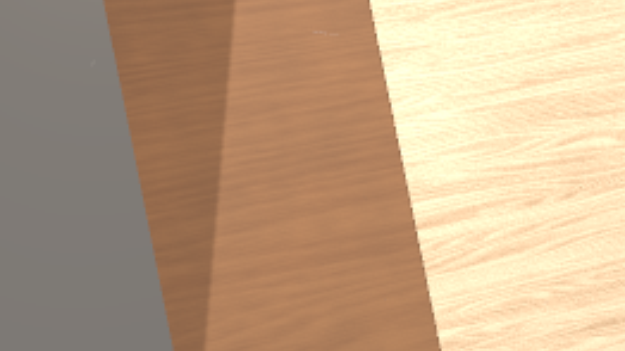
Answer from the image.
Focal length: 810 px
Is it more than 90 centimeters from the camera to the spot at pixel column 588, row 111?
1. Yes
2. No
1
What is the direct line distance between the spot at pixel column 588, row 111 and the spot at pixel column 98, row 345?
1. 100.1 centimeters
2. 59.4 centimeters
1
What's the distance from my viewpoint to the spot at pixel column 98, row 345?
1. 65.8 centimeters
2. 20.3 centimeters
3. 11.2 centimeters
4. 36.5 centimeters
4
